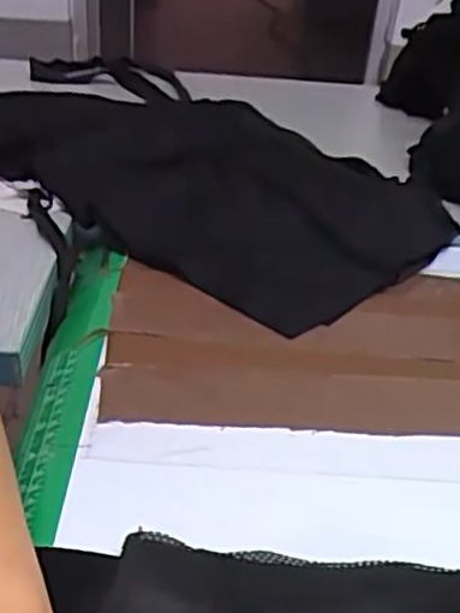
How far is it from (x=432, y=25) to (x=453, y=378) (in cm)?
50.1

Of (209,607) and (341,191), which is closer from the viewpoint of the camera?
(209,607)

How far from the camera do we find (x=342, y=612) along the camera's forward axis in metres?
0.308

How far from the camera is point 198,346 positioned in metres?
0.478

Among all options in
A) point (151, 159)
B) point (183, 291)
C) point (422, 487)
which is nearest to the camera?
point (422, 487)

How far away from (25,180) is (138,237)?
10.9 centimetres

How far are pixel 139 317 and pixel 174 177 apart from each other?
6.87 inches

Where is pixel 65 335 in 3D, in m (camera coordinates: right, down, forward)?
(-0.104, 0.019, 0.498)

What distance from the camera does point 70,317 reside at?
0.520m

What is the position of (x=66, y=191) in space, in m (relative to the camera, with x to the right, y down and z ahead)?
(-0.119, -0.082, 0.584)

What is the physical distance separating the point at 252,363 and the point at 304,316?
2.34 inches

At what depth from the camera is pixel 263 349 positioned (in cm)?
47.5

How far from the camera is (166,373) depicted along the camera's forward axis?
45.6 cm

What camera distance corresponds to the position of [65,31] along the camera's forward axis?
2075 millimetres

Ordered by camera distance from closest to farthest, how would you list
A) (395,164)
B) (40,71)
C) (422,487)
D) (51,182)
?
1. (422,487)
2. (51,182)
3. (395,164)
4. (40,71)

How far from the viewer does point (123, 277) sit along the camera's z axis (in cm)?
53.9

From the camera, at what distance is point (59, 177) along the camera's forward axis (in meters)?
0.599

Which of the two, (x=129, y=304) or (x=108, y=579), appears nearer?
(x=108, y=579)

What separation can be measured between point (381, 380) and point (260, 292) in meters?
0.104

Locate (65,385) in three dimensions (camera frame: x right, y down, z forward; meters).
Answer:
(-0.094, 0.045, 0.445)

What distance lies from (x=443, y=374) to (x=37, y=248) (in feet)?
0.928

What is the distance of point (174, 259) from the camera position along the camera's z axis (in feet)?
1.816

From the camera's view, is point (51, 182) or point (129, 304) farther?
point (51, 182)
